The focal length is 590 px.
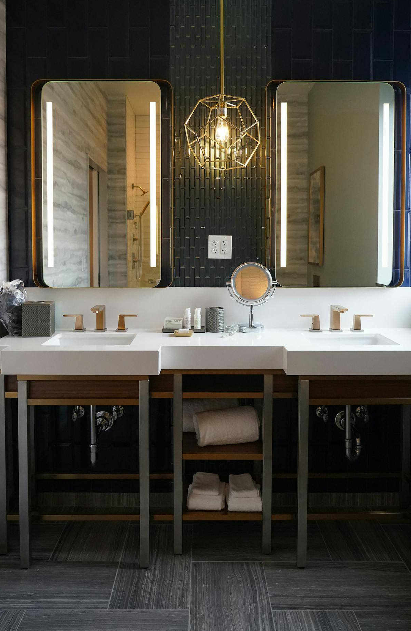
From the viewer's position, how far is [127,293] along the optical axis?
281cm

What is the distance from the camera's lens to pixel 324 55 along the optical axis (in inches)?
107

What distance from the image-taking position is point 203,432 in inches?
96.1

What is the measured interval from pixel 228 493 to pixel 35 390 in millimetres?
926

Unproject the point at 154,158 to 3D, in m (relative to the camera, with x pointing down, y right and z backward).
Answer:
(-0.74, -0.24, -2.74)

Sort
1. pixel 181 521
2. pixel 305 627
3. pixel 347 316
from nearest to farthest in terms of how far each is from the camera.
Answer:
pixel 305 627, pixel 181 521, pixel 347 316

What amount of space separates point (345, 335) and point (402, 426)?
0.55 metres

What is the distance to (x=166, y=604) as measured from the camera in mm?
2104

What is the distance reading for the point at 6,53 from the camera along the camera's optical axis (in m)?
2.71

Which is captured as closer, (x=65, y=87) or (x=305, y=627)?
(x=305, y=627)

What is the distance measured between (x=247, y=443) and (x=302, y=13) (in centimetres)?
198

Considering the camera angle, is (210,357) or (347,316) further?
(347,316)

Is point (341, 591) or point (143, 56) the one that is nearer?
point (341, 591)

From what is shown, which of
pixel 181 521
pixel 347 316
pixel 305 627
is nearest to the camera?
pixel 305 627

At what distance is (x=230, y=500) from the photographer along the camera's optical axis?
2455mm

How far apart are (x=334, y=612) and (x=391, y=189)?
1.84 metres

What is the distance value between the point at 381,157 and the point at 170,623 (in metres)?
2.17

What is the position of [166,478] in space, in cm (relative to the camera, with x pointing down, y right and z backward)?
(76, -18, -275)

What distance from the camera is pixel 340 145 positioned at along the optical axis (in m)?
2.75

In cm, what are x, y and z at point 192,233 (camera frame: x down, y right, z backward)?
(-39, -6, -278)

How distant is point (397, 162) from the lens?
9.06 feet

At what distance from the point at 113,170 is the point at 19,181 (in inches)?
17.9

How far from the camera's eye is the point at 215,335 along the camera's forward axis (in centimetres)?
261
